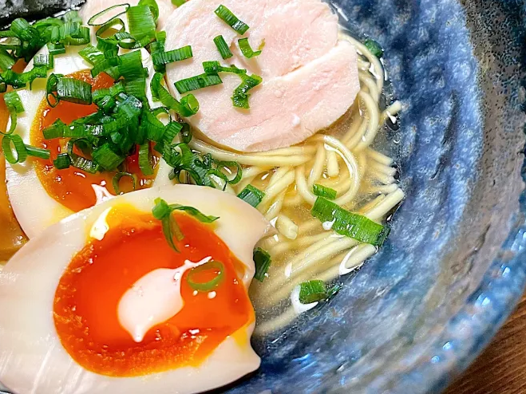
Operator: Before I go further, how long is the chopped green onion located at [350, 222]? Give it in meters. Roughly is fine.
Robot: about 0.02 m
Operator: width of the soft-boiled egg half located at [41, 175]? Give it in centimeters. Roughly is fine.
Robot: about 4 cm
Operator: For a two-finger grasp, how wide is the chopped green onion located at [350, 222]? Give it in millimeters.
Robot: about 6 mm
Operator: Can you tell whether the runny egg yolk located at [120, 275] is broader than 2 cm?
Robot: yes
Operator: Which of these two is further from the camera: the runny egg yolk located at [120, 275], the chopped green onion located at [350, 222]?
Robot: the chopped green onion
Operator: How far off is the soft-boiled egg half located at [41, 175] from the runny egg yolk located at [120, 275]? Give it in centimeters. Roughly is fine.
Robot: about 3 cm
